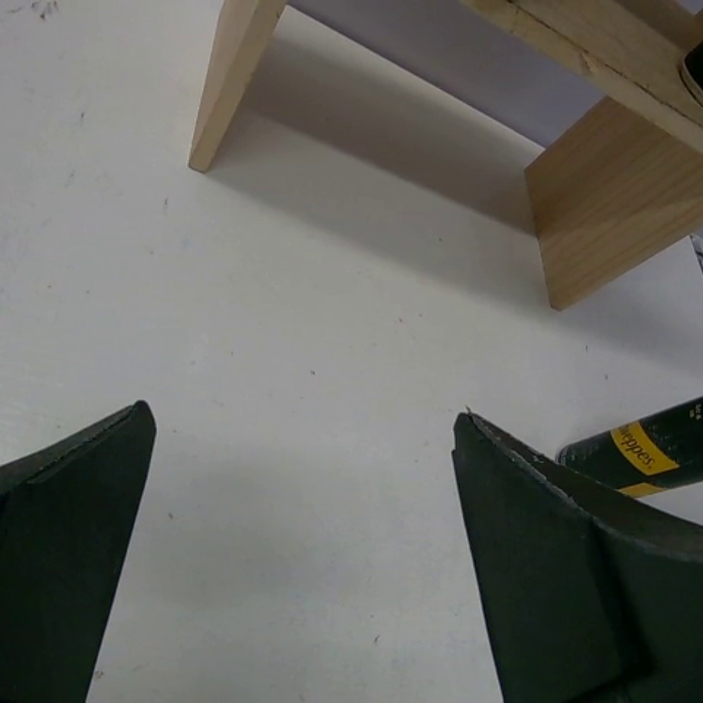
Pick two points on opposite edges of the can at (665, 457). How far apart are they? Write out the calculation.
Real size ≈ 5.4 cm
Edge pixels: (654, 415), (674, 487)
Size in pixels = √((674 - 654)² + (487 - 415)²) = 75 px
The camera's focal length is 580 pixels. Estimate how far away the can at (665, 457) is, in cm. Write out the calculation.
Depth = focal length · real size / size in pixels = 580 · 5.4 / 75 = 41.8 cm
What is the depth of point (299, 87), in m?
0.543
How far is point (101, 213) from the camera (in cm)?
38.6
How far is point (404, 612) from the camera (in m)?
0.369
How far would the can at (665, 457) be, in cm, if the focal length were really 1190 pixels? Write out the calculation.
Depth = focal length · real size / size in pixels = 1190 · 5.4 / 75 = 85.7 cm
